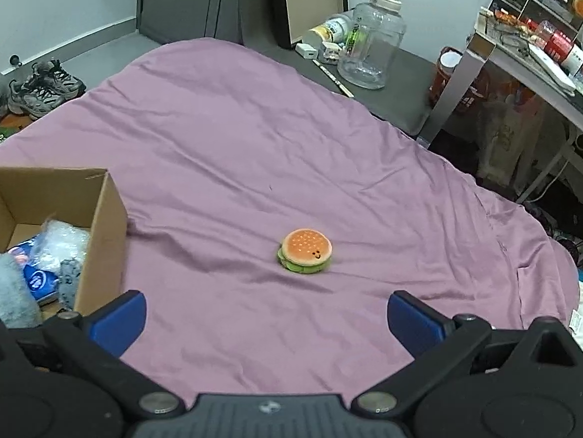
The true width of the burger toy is 6 cm.
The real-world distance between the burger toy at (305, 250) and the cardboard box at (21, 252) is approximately 31 cm.
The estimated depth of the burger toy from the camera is 39 cm.
